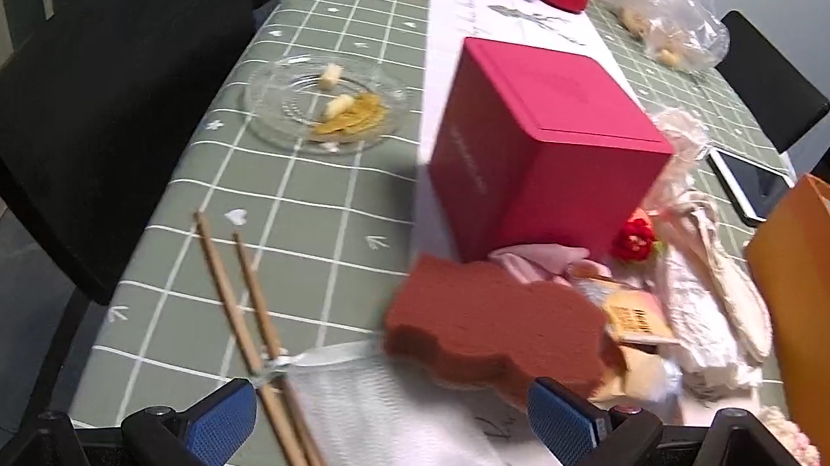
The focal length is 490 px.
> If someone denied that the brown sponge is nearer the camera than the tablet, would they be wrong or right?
wrong
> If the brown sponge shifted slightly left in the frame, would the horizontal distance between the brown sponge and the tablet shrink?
no
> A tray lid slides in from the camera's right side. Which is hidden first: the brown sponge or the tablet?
the tablet
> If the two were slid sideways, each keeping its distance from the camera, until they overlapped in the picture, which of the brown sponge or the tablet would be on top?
the brown sponge
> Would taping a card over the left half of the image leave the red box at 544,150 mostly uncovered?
yes
